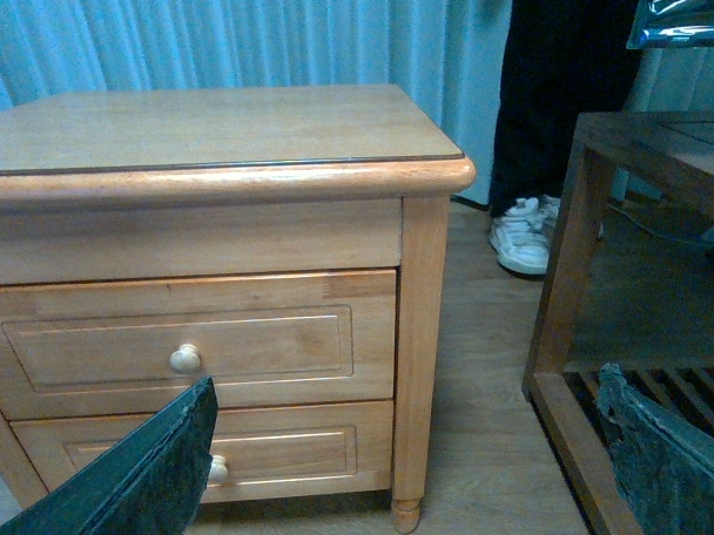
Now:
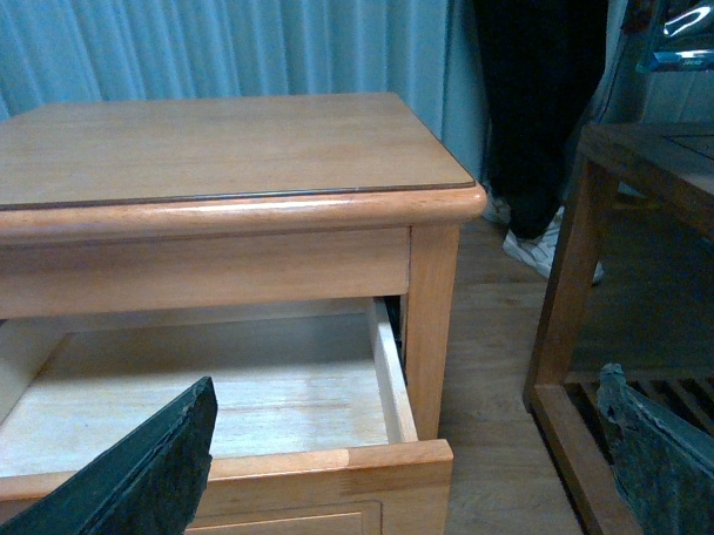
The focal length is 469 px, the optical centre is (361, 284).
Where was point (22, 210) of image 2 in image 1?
[31, 176]
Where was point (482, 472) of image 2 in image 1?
[480, 458]
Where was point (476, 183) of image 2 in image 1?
[466, 155]
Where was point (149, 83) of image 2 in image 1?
[156, 81]
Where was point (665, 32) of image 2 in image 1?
[652, 9]
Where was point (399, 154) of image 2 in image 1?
[394, 132]
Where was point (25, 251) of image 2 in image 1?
[32, 217]
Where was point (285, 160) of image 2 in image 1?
[284, 136]
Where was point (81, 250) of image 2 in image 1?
[86, 217]
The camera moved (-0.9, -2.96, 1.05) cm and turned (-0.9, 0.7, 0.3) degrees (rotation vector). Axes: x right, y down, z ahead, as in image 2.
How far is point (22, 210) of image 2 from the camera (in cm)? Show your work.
Same point in image 1: (31, 176)
Lens distortion: small
Without the rotation = (31, 176) rotated by (0.9, -0.7, -0.3) degrees = (21, 169)
Parallax in y = 169 - 210 = -41 px
Pixels from centre = 169 - 284 = -115 px
Depth = (focal length · move down - pixels from centre · move ahead) / parallax = (469 · (-2.96) - (-115) · 1.05) / (-41) = (-1388.24 - (-120.75)) / (-41) = -1267.49 / (-41) = 30.9 cm
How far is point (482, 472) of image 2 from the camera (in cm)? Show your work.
Same point in image 1: (480, 458)
Lens distortion: small
Without the rotation = (480, 458) rotated by (0.9, -0.7, -0.3) degrees = (474, 449)
Parallax in y = 449 - 472 = -23 px
Pixels from centre = 449 - 284 = 165 px
Depth = (focal length · move down - pixels from centre · move ahead) / parallax = (469 · (-2.96) - 165 · 1.05) / (-23) = (-1388.24 - 173.25) / (-23) = -1561.49 / (-23) = 67.9 cm
